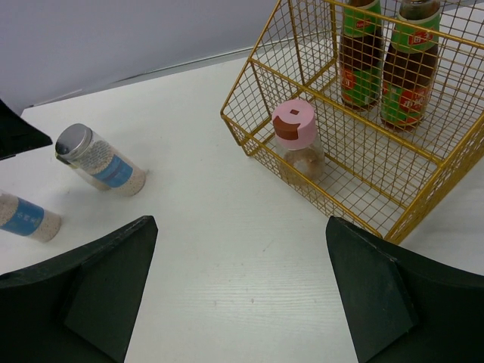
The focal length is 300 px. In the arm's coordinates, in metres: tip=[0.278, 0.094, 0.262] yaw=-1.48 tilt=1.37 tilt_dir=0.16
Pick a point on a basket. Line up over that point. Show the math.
Basket: pixel (376, 194)
Where the gripper would land: (311, 295)
Error right in the image ≈ 0.099 m
Error up in the image ≈ 0.121 m
Image right, in the arm's axes = (cos(yaw), sin(yaw)) = (cos(-1.48), sin(-1.48)) = (0.091, -0.996)
Image up, in the arm's axes = (-sin(yaw), cos(yaw)) = (0.996, 0.091)
Move = error right * image right + error up * image up = 0.099 * (0.091, -0.996) + 0.121 * (0.996, 0.091) = (0.130, -0.088) m
Target = tip + move = (0.278, 0.094) + (0.130, -0.088) = (0.408, 0.006) m
Length of the move = sqrt(0.130^2 + (-0.088)^2) = 0.157 m
Lined up already (within 0.02 m)? 0.157 >= 0.02, so no
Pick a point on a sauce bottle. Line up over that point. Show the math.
Sauce bottle: pixel (411, 62)
Where the gripper would land: (311, 295)
Error right in the image ≈ 0.140 m
Error up in the image ≈ 0.193 m
Image right, in the arm's axes = (cos(yaw), sin(yaw)) = (cos(-1.48), sin(-1.48)) = (0.091, -0.996)
Image up, in the arm's axes = (-sin(yaw), cos(yaw)) = (0.996, 0.091)
Move = error right * image right + error up * image up = 0.140 * (0.091, -0.996) + 0.193 * (0.996, 0.091) = (0.205, -0.122) m
Target = tip + move = (0.278, 0.094) + (0.205, -0.122) = (0.483, -0.028) m
Length of the move = sqrt(0.205^2 + (-0.122)^2) = 0.239 m
Lined up already (within 0.02 m)? 0.239 >= 0.02, so no
